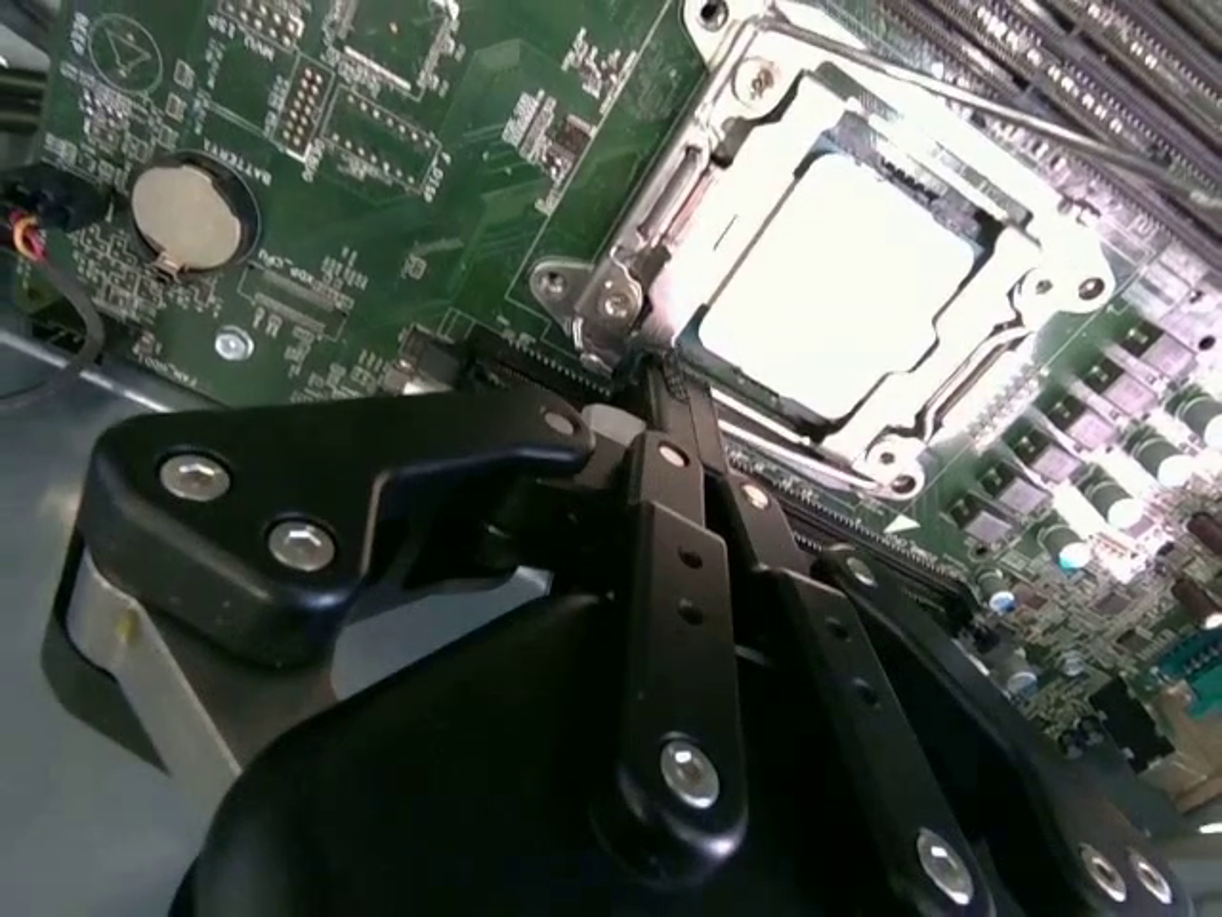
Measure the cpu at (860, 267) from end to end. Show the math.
Real span ≈ 4.4 cm
Endpoints: (774, 388), (910, 199)
Span in pixels = √((910 - 774)² + (388 - 199)²) = 233 px
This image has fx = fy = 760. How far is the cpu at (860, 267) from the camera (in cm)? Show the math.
Distance = focal length × real span / span in pixels = 760 × 4.4 / 233 = 14.4 cm
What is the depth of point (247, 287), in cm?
15.6
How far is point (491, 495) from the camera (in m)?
0.108
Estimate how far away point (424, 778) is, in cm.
6.2
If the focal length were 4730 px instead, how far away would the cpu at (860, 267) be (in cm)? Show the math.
Distance = focal length × real span / span in pixels = 4730 × 4.4 / 233 = 89.3 cm
